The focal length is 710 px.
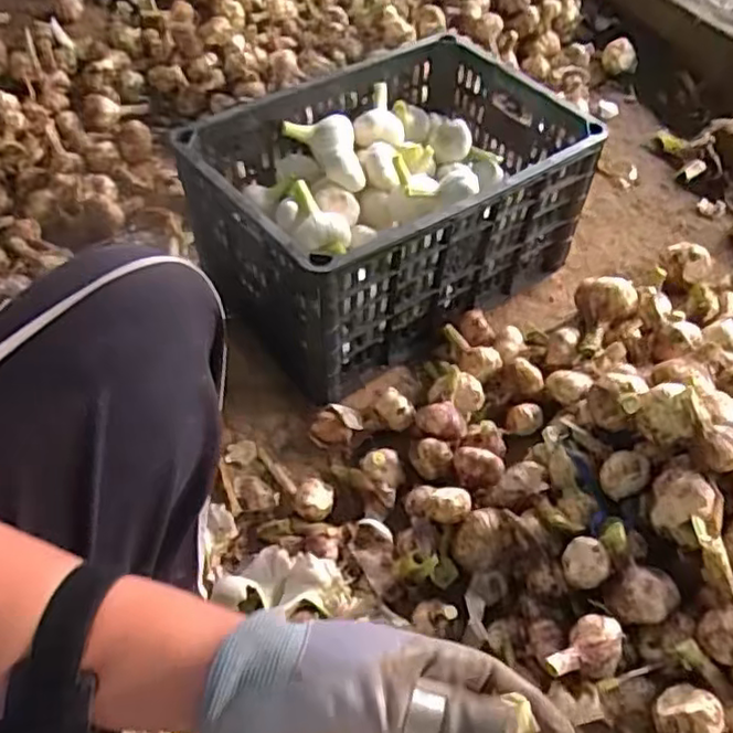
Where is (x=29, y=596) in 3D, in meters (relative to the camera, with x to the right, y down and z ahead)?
(-0.158, 0.108, 0.331)

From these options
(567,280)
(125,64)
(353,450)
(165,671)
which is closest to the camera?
(165,671)

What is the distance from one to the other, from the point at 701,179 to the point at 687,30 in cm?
33.9

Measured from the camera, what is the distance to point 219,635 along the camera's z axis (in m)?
0.306

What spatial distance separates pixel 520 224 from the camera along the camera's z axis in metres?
0.880

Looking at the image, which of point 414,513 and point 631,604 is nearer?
point 631,604

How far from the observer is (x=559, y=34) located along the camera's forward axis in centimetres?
136.3

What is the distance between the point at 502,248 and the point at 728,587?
0.466 meters

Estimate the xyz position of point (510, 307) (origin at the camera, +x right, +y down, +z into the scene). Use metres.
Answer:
(0.201, -0.083, 0.988)

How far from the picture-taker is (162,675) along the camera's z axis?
0.301 meters

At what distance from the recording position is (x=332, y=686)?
0.939 ft

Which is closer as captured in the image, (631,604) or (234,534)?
(631,604)

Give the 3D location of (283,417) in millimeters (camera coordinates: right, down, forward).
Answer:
(-100, 62, 848)

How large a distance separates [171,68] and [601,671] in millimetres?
1107

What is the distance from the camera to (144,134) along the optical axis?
1173 millimetres

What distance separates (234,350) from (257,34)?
728 millimetres

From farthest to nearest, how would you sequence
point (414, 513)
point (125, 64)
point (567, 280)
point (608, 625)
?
point (125, 64)
point (567, 280)
point (414, 513)
point (608, 625)

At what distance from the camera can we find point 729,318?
2.980 ft

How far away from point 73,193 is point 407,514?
0.695 m

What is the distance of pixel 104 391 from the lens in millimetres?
391

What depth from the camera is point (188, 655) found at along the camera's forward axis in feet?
0.984

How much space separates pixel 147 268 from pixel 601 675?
48.9 cm

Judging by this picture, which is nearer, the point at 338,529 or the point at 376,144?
the point at 338,529
